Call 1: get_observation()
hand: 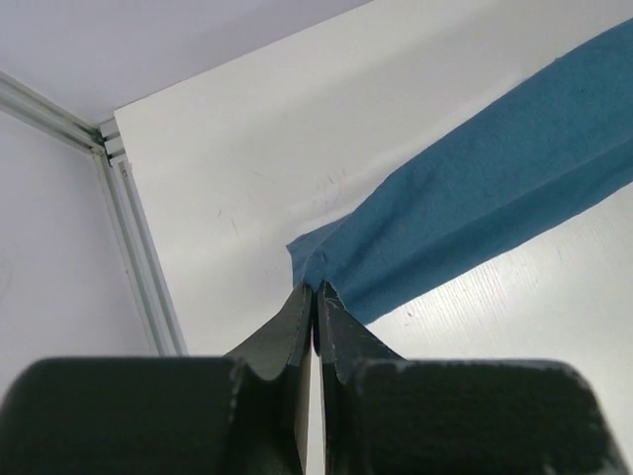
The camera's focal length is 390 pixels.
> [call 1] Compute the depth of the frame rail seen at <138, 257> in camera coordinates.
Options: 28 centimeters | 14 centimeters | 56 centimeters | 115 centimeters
56 centimeters
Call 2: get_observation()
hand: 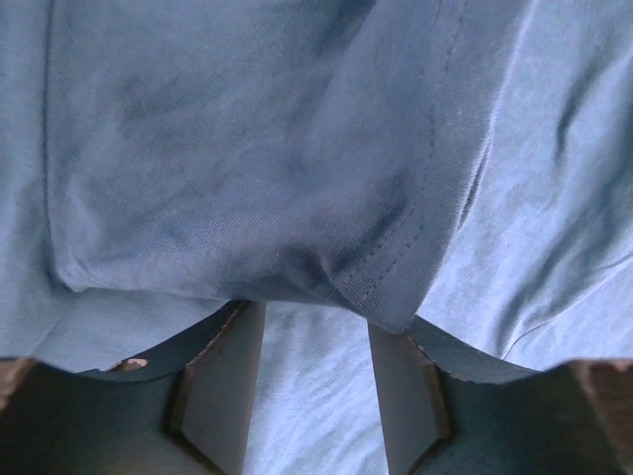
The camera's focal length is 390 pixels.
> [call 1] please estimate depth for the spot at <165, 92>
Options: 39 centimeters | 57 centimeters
57 centimeters
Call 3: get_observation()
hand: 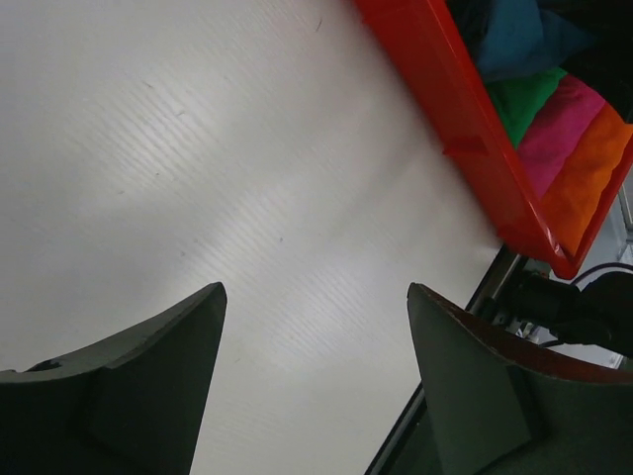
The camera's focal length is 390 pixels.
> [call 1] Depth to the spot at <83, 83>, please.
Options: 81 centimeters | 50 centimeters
50 centimeters
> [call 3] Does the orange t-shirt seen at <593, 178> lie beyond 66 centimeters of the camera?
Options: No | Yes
No
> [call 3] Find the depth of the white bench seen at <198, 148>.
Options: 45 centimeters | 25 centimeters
25 centimeters
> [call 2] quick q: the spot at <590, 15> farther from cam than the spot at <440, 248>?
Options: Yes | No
Yes
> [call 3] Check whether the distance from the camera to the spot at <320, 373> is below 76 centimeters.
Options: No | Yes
Yes
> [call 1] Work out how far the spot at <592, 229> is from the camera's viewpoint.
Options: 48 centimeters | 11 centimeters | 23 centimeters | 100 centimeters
48 centimeters
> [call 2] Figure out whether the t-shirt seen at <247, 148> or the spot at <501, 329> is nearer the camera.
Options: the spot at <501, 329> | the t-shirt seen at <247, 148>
the t-shirt seen at <247, 148>
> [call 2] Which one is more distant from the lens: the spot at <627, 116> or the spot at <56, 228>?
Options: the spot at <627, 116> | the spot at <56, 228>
the spot at <627, 116>
